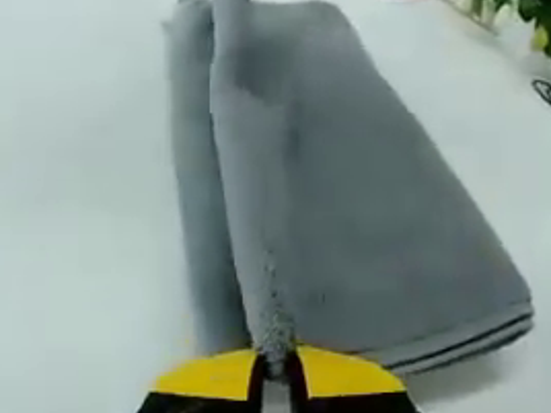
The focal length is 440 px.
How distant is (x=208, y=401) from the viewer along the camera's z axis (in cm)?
8.6

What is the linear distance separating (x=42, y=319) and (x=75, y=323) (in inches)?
0.53

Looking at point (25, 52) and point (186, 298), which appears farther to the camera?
point (25, 52)

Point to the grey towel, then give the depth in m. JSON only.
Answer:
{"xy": [340, 208], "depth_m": 0.223}

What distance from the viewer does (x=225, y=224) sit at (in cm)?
20.8

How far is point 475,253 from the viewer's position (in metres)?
0.21

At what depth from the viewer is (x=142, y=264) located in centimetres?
18.4

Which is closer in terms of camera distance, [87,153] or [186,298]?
[186,298]

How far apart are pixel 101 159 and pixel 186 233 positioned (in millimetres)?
61

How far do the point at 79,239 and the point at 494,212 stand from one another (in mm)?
291

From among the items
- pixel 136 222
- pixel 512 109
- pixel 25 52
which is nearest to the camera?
pixel 136 222

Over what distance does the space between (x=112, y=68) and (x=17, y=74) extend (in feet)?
0.21

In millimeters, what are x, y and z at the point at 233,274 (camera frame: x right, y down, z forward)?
(-19, 30, 190)

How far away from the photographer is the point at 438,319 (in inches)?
7.17

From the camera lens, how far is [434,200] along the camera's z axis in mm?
237

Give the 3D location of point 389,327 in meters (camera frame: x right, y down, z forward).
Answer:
(0.048, 0.053, 0.177)

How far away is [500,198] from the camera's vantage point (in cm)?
33.2

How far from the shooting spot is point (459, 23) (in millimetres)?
745
